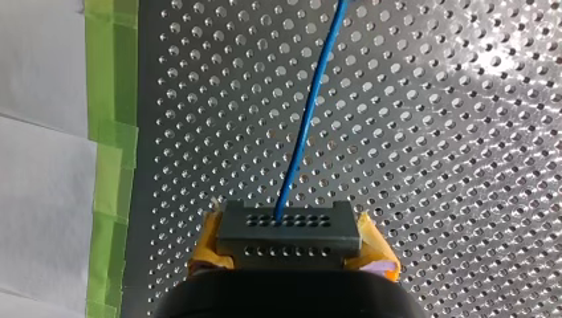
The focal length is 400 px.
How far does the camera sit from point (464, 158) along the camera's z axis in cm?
37.5

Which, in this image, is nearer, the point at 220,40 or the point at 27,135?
the point at 220,40

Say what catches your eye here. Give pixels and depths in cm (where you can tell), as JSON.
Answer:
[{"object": "dark connector", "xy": [288, 229]}, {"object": "blue cable", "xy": [306, 125]}, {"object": "perforated table", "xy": [438, 172], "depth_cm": 38.3}]

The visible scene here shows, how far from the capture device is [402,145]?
377 mm

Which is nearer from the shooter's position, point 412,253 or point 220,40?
point 220,40

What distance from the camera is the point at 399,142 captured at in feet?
1.23

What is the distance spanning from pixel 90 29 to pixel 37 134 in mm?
129

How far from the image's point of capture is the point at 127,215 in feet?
1.43

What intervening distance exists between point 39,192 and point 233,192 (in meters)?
0.22

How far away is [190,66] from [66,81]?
4.94 inches

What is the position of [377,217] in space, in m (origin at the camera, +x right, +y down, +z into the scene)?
(0.097, 0.049, 0.408)

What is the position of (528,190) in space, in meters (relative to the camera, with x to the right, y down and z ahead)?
(0.235, 0.019, 0.383)

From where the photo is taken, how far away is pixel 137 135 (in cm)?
40.2

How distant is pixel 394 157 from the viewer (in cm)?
38.5

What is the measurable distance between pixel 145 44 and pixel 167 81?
0.04 metres

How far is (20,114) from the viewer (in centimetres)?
40.9

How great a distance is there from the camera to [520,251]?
40.4 cm

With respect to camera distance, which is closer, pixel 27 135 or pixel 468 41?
pixel 468 41
